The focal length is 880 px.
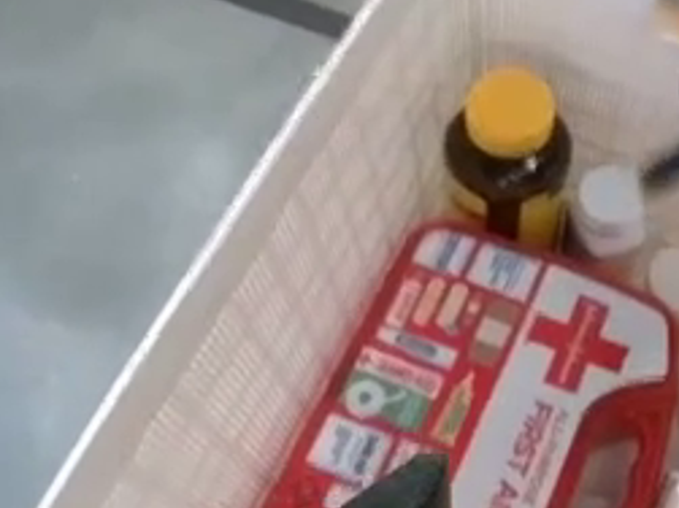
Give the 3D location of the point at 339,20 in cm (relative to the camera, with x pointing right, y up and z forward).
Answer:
(1.2, 46.6, 186.7)

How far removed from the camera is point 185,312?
0.328 metres

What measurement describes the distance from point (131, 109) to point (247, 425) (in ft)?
4.932

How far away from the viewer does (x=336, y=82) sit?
0.379m

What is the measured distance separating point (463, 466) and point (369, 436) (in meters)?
0.047

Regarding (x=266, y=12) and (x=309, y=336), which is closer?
(x=309, y=336)

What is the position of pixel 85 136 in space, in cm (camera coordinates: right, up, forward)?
(-45.2, 21.0, 179.7)

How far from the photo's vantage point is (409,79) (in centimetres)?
44.1

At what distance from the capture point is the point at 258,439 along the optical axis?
1.331ft

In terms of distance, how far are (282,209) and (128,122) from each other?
1492mm

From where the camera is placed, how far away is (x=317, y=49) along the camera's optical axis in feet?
6.013

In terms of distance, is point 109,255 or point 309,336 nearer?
point 309,336

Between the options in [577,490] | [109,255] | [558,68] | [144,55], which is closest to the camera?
[577,490]

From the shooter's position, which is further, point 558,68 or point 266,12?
point 266,12

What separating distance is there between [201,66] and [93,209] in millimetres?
358

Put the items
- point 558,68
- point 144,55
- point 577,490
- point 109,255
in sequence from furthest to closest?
point 144,55 → point 109,255 → point 558,68 → point 577,490

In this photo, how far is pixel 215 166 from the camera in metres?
1.726

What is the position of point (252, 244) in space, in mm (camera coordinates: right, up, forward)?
(-31, 3, 356)

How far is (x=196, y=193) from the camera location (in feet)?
5.586

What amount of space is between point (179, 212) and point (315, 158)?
133.2 cm

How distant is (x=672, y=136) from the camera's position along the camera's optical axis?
1.552ft

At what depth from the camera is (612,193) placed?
18.67 inches

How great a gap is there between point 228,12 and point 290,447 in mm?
1600
